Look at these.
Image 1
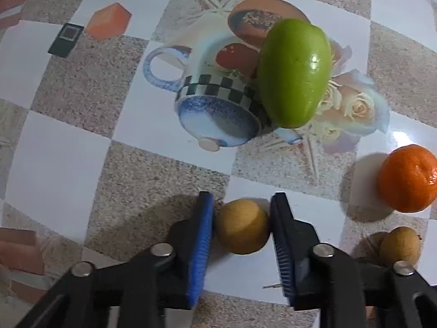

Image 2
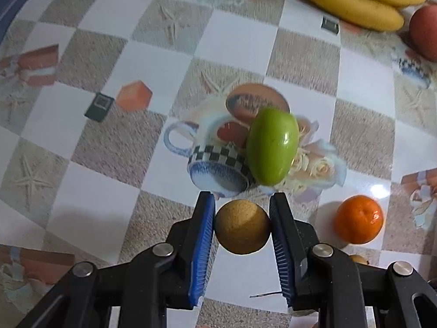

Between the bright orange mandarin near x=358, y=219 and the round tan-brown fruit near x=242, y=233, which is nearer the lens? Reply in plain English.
The nearer one is the round tan-brown fruit.
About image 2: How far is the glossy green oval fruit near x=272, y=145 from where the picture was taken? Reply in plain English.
That's 17.5cm.
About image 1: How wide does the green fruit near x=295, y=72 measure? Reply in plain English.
3.4cm wide.
